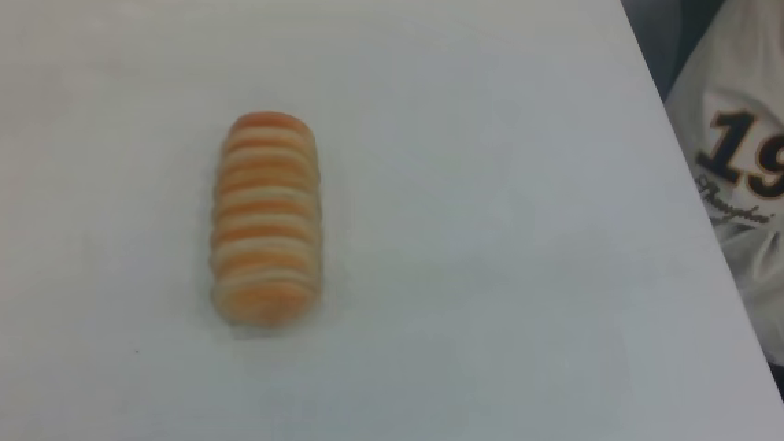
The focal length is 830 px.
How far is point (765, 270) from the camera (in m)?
0.661
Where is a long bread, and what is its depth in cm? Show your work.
Position in the image: (266, 219)
Edge pixels: (211, 219), (321, 219)
Size in the image = 321 - 211 = 110 px
Real size ~ 6.4 cm
Distance from the camera = focal length * real size / size in the image = 830 * 6.4 / 110 = 48.3 cm
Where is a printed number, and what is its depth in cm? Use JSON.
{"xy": [743, 171], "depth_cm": 65.6}
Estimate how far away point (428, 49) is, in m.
0.595
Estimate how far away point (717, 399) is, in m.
0.465
